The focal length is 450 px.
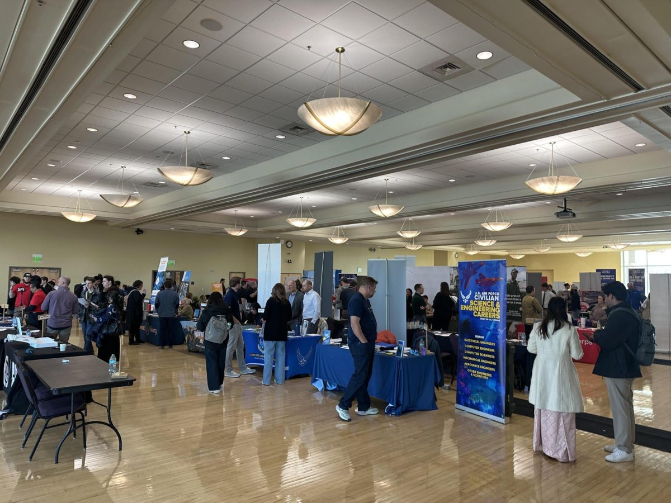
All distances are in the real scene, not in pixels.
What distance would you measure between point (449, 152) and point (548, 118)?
5.04 feet

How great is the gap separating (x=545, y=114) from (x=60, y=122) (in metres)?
5.96

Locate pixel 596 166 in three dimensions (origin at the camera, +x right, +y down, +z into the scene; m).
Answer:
(5.02, -1.63, 8.70)

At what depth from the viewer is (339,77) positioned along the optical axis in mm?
5129

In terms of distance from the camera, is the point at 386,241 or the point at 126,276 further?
the point at 386,241

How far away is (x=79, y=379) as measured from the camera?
12.3 feet

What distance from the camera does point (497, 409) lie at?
5.17 metres

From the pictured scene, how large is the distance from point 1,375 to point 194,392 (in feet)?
7.70

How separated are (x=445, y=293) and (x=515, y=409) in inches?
144

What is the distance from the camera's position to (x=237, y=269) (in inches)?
782

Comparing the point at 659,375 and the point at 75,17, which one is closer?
the point at 75,17

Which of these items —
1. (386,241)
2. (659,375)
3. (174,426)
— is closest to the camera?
(174,426)

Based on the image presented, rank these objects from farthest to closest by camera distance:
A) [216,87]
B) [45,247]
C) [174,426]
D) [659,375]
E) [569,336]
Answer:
[45,247], [659,375], [216,87], [174,426], [569,336]

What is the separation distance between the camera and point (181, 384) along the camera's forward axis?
6.82m

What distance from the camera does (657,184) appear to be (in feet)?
27.5

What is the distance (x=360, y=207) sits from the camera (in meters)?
13.9

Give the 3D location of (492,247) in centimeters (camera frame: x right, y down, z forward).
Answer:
(861, -20, 2486)

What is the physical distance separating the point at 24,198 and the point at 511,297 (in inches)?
511

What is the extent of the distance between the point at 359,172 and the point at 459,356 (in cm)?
376

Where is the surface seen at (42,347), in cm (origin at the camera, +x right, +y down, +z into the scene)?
(-338, 111, 521)

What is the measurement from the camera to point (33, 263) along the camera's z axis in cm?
1470

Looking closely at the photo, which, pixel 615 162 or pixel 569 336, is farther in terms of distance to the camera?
pixel 615 162

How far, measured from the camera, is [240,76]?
214 inches
